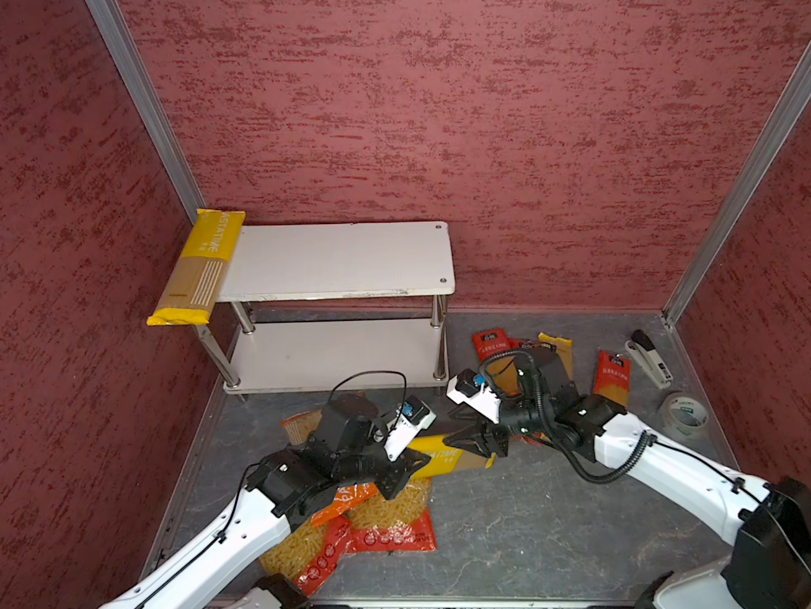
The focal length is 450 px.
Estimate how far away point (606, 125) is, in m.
0.876
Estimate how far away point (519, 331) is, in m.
1.211
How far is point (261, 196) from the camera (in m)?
1.003
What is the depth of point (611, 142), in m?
0.902
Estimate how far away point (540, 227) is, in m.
1.052
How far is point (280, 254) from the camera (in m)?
0.854
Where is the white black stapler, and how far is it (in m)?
(638, 344), 1.117 m
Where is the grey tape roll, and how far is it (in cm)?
(684, 415), 103.0 cm
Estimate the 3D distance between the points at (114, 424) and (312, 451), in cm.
45.2
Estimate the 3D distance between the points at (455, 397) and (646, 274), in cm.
76.7
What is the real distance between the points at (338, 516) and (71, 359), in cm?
49.9
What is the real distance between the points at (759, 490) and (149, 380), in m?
0.984
